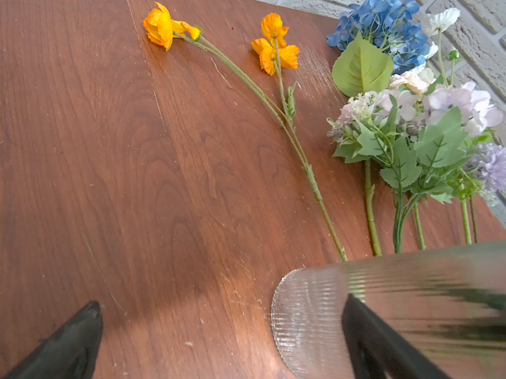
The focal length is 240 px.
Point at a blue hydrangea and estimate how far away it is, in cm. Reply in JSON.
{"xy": [383, 19], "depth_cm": 45.0}
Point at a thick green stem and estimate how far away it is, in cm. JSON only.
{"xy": [468, 233], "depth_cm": 38.1}
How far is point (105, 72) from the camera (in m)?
0.265
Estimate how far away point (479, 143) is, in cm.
31.1
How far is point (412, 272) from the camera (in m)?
0.135
